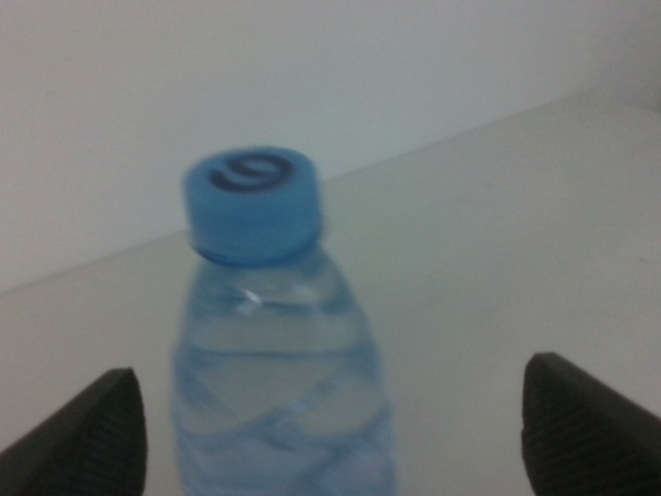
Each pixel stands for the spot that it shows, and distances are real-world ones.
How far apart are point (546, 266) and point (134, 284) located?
0.858 feet

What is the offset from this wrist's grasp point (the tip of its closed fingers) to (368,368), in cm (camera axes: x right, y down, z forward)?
(1.8, 3.1, 20.3)

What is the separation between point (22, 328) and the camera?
36.5 cm

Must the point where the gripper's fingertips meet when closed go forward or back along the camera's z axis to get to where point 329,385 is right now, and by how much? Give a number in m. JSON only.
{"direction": "forward", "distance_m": 0.194}

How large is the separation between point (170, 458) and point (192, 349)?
7.4 centimetres

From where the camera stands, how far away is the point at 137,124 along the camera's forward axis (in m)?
0.404

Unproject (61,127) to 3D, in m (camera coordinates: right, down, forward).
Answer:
(-0.164, -0.074, 0.379)

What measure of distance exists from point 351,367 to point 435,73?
29.9 centimetres

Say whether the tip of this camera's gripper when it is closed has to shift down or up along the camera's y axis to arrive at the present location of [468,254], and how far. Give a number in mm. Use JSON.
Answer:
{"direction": "up", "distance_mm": 27}

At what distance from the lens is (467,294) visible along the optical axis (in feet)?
1.230

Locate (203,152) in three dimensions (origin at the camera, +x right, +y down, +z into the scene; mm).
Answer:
(-90, -68, 438)

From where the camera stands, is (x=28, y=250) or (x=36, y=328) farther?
(x=28, y=250)

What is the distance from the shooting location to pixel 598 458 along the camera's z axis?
0.092m

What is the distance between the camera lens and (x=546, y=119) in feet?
2.021

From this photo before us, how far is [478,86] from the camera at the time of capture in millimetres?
559

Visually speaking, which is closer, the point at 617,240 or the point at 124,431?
the point at 124,431

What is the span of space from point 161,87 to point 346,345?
0.205 metres

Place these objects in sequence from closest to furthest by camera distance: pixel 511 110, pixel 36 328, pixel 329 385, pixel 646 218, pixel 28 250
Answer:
pixel 329 385 → pixel 36 328 → pixel 28 250 → pixel 646 218 → pixel 511 110

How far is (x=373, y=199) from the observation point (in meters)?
0.485

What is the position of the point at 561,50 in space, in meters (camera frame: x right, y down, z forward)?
(0.218, -0.187, 0.599)

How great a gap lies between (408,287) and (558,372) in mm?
276

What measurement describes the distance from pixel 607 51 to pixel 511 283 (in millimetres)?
379

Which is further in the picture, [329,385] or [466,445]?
[329,385]

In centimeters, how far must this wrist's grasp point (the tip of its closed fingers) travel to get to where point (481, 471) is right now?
17.1

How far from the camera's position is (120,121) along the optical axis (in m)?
0.397

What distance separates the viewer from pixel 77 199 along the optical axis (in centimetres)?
40.4

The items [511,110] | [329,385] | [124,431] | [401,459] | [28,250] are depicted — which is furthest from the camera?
[511,110]
